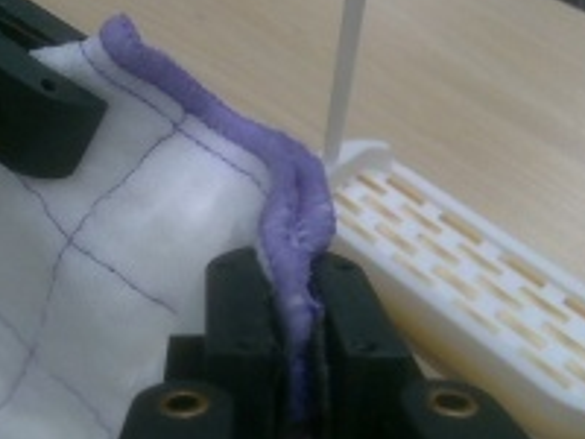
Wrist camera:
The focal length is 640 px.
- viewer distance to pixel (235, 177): 0.110m.
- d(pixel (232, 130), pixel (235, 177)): 0.009m.
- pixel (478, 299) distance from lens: 0.273m.
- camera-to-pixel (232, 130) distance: 0.112m.
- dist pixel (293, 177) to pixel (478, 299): 0.186m.
